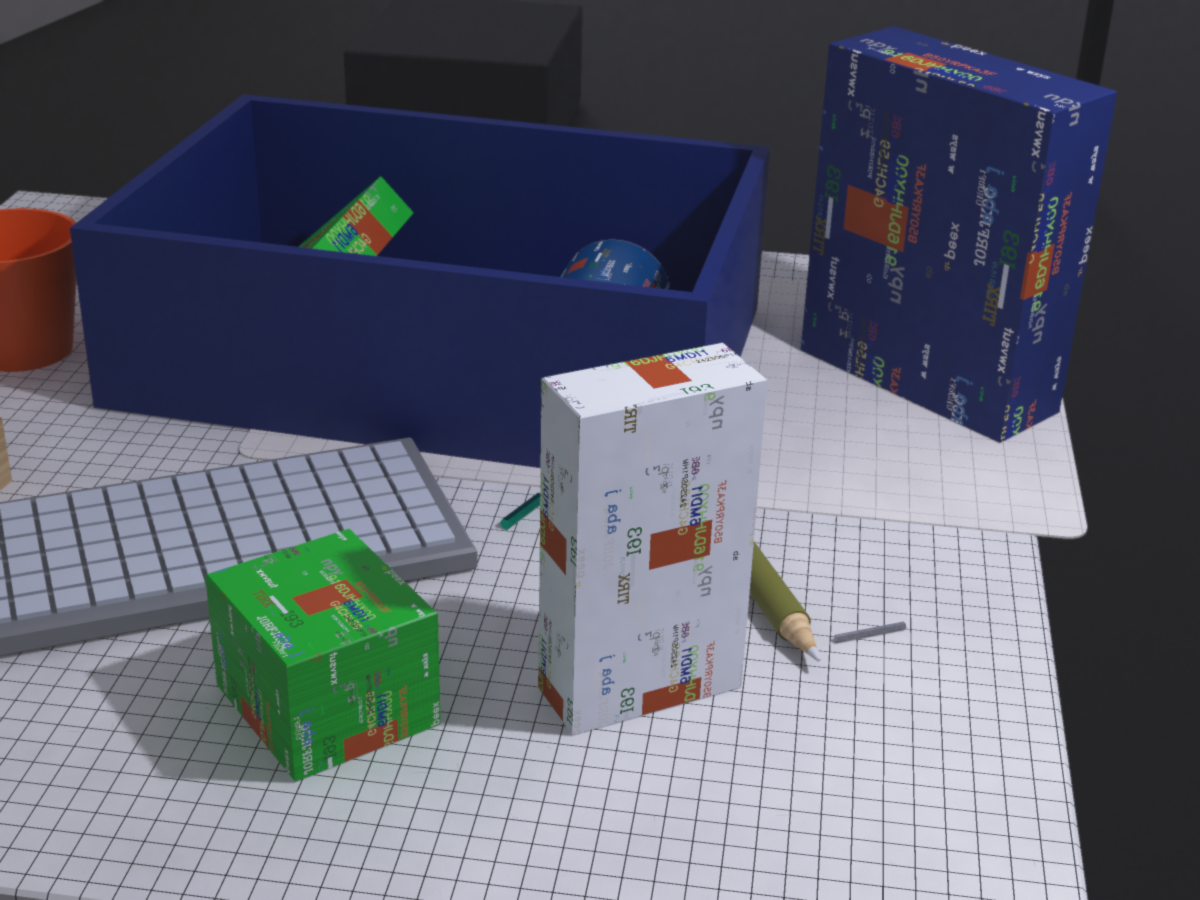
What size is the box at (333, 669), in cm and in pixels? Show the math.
True span ≈ 10.5 cm
Opposite edges: (293, 547), (362, 754)
Span in pixels = √((362 - 293)² + (754 - 547)²) = 218 px
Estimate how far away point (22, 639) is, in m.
0.850
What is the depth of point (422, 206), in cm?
123.9
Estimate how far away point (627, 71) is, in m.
4.239
